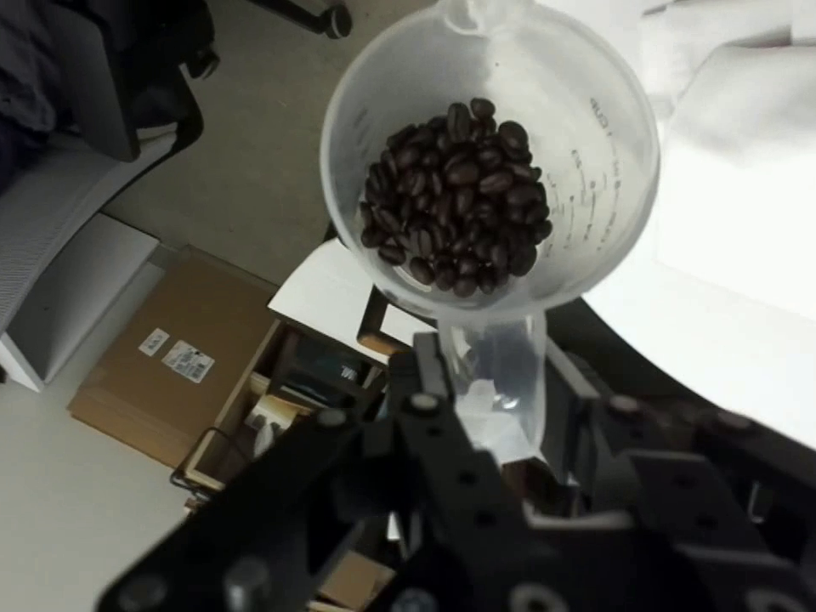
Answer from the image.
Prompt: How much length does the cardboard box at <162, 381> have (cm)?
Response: 83.9 cm

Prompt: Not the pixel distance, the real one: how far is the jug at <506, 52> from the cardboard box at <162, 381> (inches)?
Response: 95.2 in

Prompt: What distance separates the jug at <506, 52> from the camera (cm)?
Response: 16.7 cm

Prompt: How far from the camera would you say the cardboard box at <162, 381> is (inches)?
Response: 95.0 in

